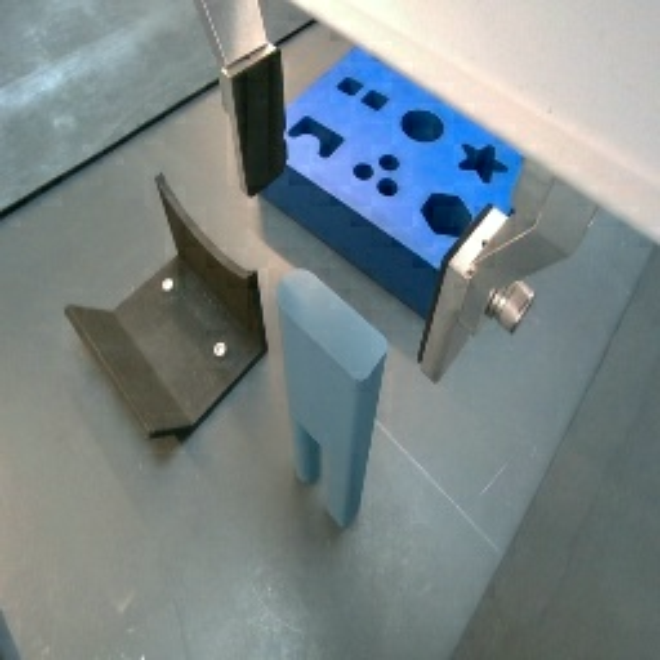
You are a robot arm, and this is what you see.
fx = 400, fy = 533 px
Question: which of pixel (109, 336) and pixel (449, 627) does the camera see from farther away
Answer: pixel (109, 336)

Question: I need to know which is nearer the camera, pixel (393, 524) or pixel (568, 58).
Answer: pixel (568, 58)

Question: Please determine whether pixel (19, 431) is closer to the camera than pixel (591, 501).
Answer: no

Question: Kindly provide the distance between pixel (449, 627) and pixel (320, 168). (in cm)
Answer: 29.0cm

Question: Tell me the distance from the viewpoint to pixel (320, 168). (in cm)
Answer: 36.9cm

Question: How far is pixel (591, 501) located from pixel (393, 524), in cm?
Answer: 12.5cm

